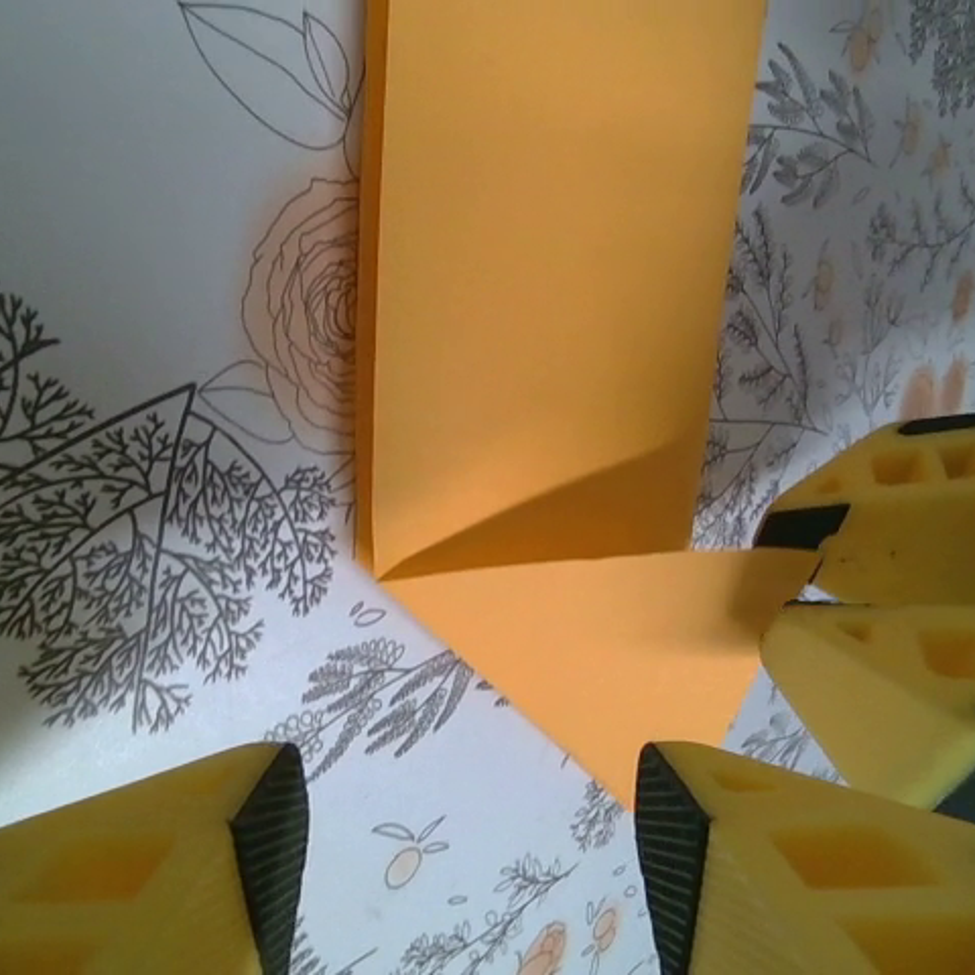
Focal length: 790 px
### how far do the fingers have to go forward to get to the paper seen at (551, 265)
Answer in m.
0.073 metres ahead.

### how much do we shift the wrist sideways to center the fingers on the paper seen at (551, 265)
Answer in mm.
Looks like 15 millimetres to the right.

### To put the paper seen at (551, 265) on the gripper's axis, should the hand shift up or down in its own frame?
It's up in the gripper's frame.

